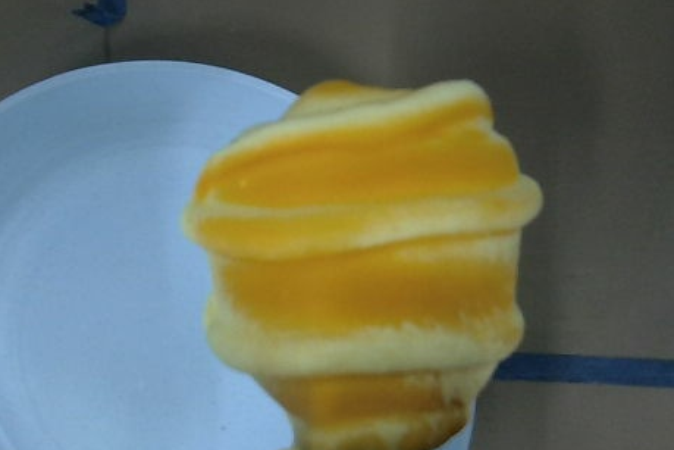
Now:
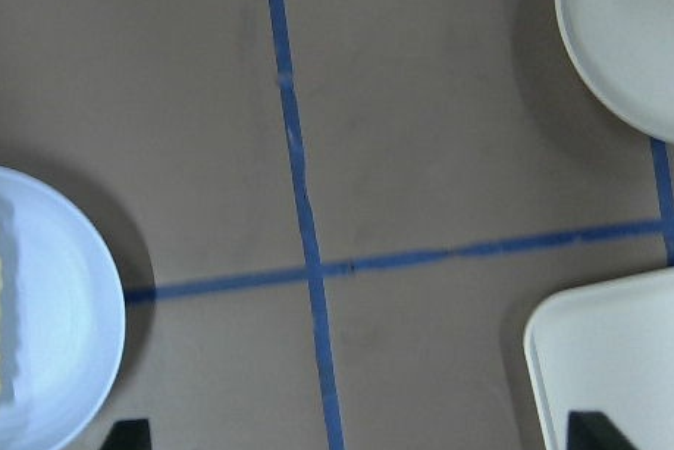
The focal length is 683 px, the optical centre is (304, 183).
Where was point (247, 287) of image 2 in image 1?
[664, 382]
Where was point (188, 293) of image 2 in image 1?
[551, 372]
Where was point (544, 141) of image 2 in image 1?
out of view
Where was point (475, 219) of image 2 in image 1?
out of view
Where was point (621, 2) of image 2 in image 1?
out of view
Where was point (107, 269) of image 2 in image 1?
hidden
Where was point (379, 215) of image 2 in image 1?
out of view
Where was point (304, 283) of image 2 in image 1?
out of view
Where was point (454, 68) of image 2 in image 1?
out of view
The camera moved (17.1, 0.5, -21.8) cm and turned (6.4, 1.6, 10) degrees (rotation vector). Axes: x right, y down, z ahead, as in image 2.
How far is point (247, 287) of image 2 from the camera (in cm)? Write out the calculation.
Same point in image 1: (664, 382)
Lens distortion: small
Without the rotation = (664, 382) rotated by (-6.4, -1.6, -10) degrees = (688, 397)
Disparity in x = 688 - 247 = 441 px
Pixels from centre = 688 - 304 = 384 px
Depth = (focal length * move right - pixels from centre * move ahead) / disparity = (683 * 17.1 - 384 * (-21.8)) / 441 = (11679.3 - (-8371.2)) / 441 = 20050.5 / 441 = 45.5 cm
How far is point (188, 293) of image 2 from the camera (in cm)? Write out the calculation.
Same point in image 1: (551, 372)
Lens distortion: small
Without the rotation = (551, 372) rotated by (-6.4, -1.6, -10) degrees = (574, 408)
Disparity in x = 574 - 188 = 386 px
Pixels from centre = 574 - 304 = 270 px
Depth = (focal length * move right - pixels from centre * move ahead) / disparity = (683 * 17.1 - 270 * (-21.8)) / 386 = (11679.3 - (-5886)) / 386 = 17565.3 / 386 = 45.5 cm
